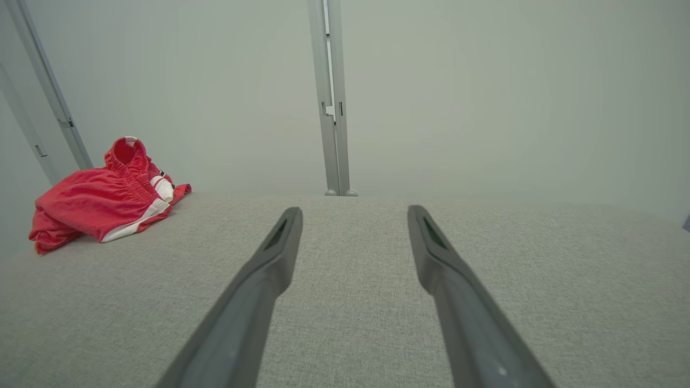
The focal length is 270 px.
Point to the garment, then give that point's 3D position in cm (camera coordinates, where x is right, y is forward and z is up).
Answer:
(97,201), at (-38.4, 40.1, -1.1)

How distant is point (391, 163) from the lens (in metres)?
0.757

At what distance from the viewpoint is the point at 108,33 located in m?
0.774

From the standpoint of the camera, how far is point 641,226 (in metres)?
0.363

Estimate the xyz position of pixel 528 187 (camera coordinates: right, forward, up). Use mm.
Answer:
(488, 699, 20)

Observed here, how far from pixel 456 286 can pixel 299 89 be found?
0.741m

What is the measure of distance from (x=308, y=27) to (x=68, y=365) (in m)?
0.736

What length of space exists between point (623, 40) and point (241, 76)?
91.4 cm

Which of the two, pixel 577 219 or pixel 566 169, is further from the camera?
pixel 566 169

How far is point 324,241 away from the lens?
356 millimetres

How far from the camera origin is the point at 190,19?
70.9 cm

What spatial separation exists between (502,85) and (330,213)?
1.716ft

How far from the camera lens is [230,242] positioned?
36.8 cm

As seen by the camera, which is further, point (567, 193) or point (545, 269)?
point (567, 193)

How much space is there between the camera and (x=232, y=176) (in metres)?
0.898

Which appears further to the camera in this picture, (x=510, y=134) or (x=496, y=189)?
(x=496, y=189)

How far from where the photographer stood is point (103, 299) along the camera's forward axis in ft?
0.947

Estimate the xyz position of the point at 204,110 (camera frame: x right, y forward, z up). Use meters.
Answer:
(-0.433, 0.815, 0.261)
